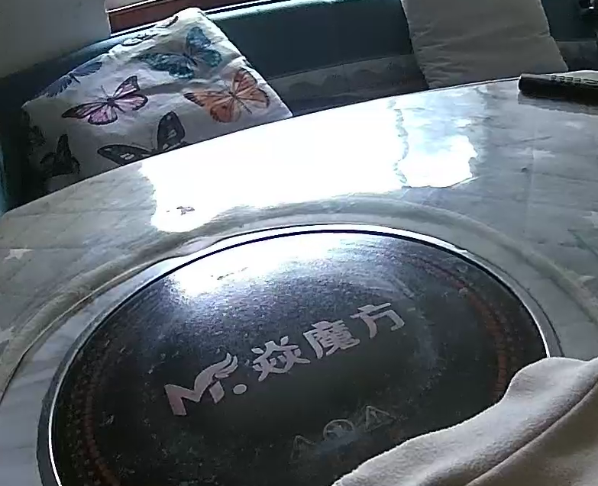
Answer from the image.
**Question:** Distance of the remote located at (590, 92) from the lens? Answer in cm. Answer in a sentence.
**Answer:** The remote located at (590, 92) has a depth from the camera of 56.2 cm.

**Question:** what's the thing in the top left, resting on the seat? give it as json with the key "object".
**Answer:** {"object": "cushion"}

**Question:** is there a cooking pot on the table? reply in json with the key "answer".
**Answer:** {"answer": "no"}

**Question:** What depth does the camera see the black round cooktop located at (292, 365) at? Answer in cm. Answer in a sentence.
**Answer:** In camera coordinates, the black round cooktop located at (292, 365) has a depth of 24.3 cm.

**Question:** Work out how far the point located at (529, 190) is from the camera's viewpoint. Answer in cm. Answer in a sentence.
**Answer:** Relative to the camera, the point located at (529, 190) sits at a depth of 36.3 cm.

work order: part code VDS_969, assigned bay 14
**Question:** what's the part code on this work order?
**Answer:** the part code is VDS_969.

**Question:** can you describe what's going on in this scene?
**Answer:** a shiny, pale table with a round black panel set into it fills most of the view, with bright light reflecting off the top. behind it there's a dark teal seat with a couple of cushions, and some pale fabric is bunched up at the front.

